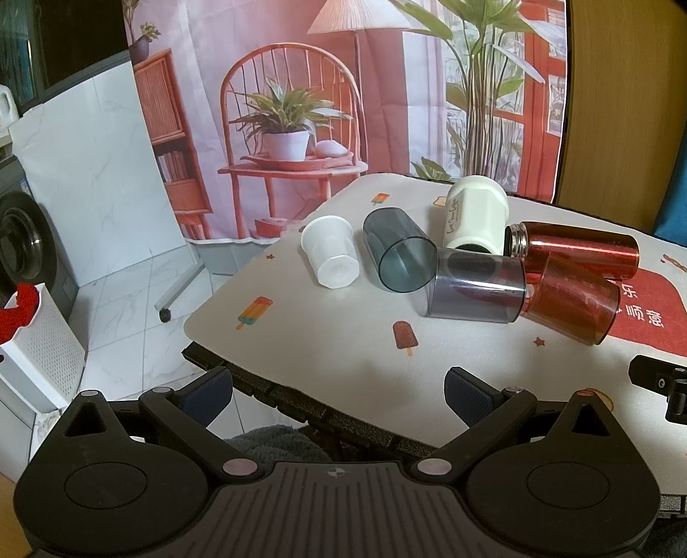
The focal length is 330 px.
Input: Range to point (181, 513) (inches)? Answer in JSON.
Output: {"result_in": 1.6}
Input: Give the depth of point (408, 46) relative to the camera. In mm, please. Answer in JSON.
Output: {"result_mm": 587}
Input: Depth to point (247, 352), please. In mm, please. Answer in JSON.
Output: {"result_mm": 305}
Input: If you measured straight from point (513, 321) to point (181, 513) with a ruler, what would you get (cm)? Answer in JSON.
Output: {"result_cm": 32.1}
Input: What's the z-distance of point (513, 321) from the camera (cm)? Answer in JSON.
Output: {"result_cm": 29.4}
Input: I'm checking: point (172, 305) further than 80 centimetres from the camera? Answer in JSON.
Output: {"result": true}
